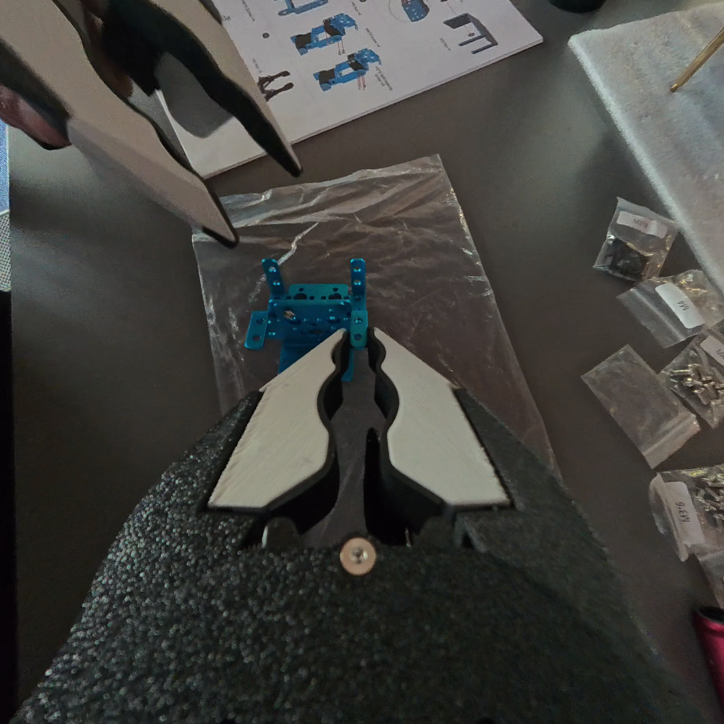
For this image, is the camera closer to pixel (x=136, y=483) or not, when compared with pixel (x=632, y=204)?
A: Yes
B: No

A

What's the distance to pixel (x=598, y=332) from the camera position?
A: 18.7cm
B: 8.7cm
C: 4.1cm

A

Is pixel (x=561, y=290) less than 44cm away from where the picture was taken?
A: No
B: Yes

B

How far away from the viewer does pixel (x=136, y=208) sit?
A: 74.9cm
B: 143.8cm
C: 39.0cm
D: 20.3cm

D

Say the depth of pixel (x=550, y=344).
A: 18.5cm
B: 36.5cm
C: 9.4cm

A

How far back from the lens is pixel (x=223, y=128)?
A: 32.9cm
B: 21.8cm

B

